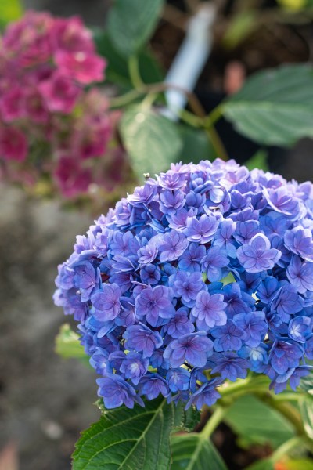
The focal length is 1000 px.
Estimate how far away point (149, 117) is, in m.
0.990
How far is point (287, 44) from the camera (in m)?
1.382
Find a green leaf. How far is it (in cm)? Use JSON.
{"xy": [149, 140], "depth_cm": 96.7}
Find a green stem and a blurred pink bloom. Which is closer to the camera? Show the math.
Green stem: at (284, 411), depth ≈ 78.9 cm
Blurred pink bloom: at (80, 66), depth ≈ 100.6 cm
Compare the depths: 78.9 < 100.6
Closer: green stem
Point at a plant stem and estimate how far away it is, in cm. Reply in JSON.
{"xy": [135, 73], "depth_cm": 104.6}
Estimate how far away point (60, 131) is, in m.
1.034
